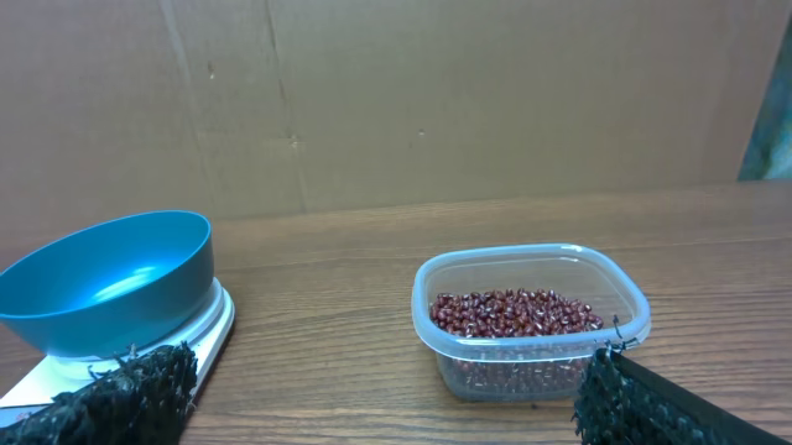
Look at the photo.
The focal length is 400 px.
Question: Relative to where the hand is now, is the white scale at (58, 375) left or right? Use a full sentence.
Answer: With the gripper as reference, the white scale at (58, 375) sits to the left.

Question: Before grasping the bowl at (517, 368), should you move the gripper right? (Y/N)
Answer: Y.

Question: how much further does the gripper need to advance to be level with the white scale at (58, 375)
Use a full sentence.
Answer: Measured along the approach axis, the fingertips are short of the white scale at (58, 375) by 0.173 m.

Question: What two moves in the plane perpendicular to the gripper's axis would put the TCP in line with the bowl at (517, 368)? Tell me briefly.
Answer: Go 0.081 m to the right and 0.127 m down.

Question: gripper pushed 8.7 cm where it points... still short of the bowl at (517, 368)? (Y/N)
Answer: Y.

